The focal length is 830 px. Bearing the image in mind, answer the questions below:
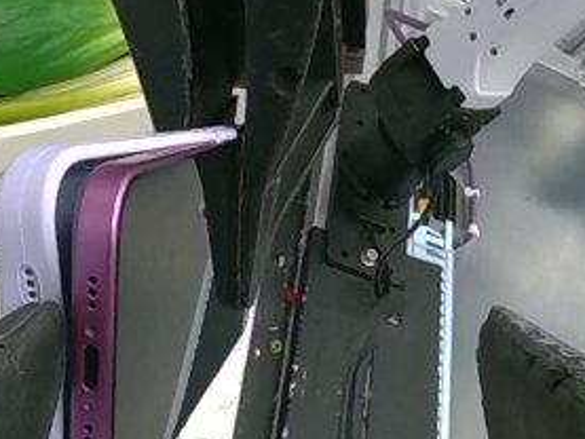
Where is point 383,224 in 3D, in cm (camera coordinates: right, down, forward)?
(7.4, 0.4, 67.8)

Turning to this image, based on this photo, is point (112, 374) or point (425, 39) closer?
point (112, 374)

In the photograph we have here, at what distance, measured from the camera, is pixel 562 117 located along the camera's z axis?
87.4 cm

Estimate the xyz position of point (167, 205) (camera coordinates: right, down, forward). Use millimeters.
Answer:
(-28, -3, 185)

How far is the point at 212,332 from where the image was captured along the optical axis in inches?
9.61

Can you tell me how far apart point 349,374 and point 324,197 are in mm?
149

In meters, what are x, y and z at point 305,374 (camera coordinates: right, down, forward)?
(0.009, 0.110, 0.588)

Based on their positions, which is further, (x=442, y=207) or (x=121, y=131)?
(x=442, y=207)

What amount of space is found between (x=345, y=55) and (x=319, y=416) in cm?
35.4

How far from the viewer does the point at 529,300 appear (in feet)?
2.349

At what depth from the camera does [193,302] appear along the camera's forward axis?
0.718 ft

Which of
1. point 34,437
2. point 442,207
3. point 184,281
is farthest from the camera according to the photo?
point 442,207

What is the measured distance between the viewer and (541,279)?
736mm

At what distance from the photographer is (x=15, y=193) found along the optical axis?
0.149 m

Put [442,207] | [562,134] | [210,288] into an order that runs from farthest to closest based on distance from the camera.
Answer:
[562,134], [442,207], [210,288]

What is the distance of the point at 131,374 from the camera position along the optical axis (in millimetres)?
162

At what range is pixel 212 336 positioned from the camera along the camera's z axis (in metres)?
0.244

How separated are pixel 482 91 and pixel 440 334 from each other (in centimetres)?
20.0

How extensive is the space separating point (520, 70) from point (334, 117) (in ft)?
1.064

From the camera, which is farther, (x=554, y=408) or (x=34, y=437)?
(x=34, y=437)

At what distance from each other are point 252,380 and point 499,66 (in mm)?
272

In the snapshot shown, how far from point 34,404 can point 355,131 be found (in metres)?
0.597

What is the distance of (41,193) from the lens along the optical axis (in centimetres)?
14.7
